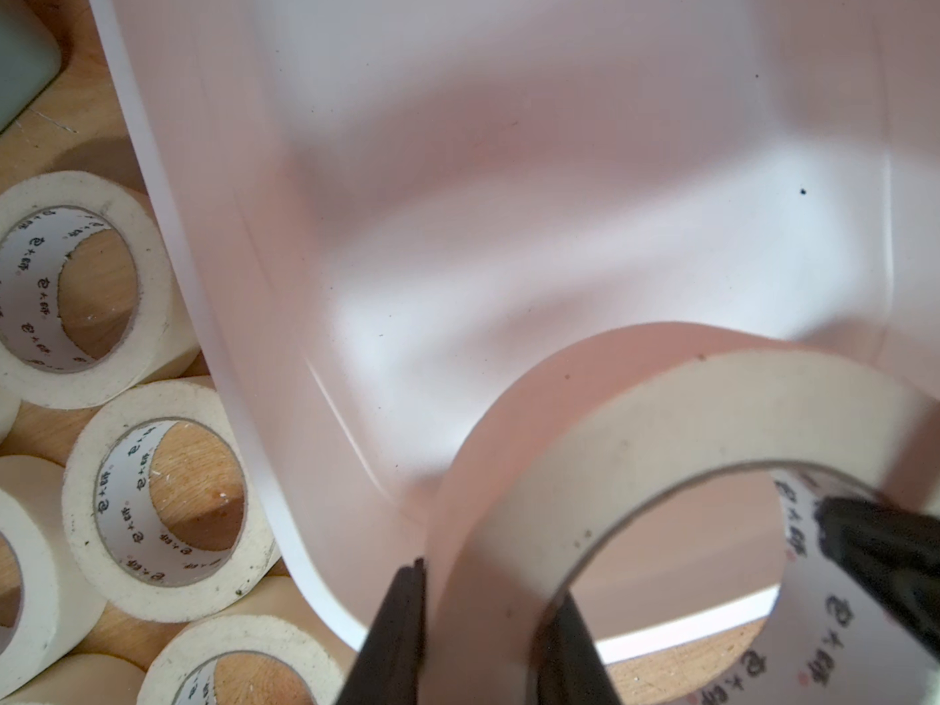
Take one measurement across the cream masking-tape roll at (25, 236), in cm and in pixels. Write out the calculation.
Real size ≈ 11.3 cm
Edges: (27, 180), (103, 403)
Apparent size = sqrt((103 - 27)^2 + (403 - 180)^2) = 236 px
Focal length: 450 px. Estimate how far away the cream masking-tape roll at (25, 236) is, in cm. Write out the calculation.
Depth = focal length * real size / apparent size = 450 * 11.3 / 236 = 21.5 cm
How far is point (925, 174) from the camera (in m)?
0.207
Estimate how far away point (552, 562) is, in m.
0.067
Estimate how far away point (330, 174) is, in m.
0.256
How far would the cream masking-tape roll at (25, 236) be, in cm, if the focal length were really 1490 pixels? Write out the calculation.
Depth = focal length * real size / apparent size = 1490 * 11.3 / 236 = 71.3 cm
